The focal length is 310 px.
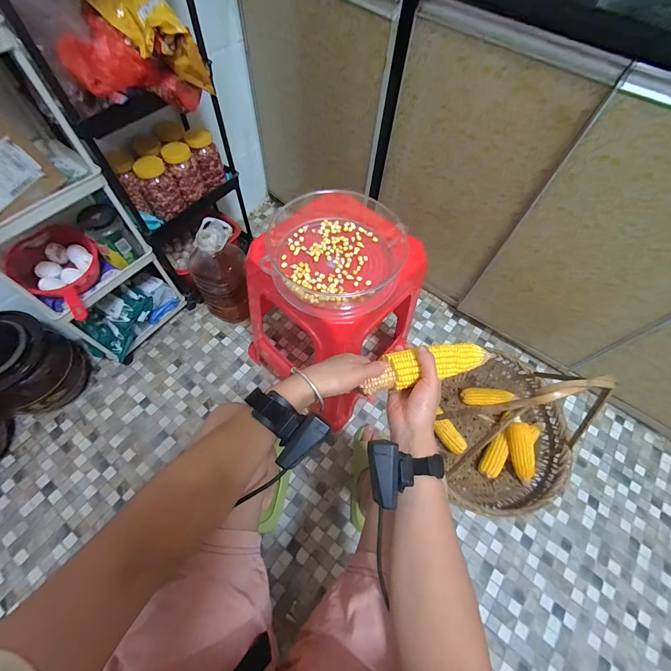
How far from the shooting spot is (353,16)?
0.66 meters

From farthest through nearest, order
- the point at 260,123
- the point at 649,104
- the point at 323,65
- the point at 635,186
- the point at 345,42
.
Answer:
the point at 260,123, the point at 323,65, the point at 345,42, the point at 635,186, the point at 649,104

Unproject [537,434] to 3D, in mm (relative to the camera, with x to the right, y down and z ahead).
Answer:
(561, 276, 868)

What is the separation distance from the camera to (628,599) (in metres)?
0.77

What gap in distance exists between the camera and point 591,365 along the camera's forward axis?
94.0 centimetres

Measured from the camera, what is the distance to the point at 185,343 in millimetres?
1033

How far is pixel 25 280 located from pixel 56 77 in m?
0.49

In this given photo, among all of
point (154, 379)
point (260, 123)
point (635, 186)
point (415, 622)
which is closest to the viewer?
point (415, 622)

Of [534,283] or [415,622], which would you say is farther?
[534,283]

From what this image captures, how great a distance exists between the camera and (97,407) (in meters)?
0.92

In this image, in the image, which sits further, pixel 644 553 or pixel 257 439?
pixel 644 553

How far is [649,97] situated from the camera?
0.49 meters

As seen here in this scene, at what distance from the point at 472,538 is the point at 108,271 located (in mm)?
1198

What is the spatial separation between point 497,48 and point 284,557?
1181 mm

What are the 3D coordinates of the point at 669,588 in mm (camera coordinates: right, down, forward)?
(838, 634, 783)

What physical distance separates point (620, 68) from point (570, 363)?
75.9cm

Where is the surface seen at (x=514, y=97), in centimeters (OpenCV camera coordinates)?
(35.1, -46.7, 61.3)

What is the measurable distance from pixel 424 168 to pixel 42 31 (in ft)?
2.55

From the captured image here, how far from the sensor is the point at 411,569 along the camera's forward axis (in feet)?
1.07

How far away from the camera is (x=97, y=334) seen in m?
0.89

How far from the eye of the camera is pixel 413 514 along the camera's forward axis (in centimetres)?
35.1

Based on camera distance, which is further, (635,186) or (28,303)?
(28,303)

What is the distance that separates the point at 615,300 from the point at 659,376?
0.31m
